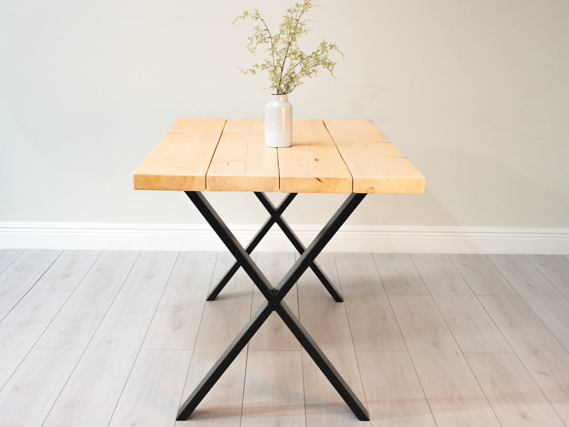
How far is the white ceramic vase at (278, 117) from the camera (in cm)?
172.8
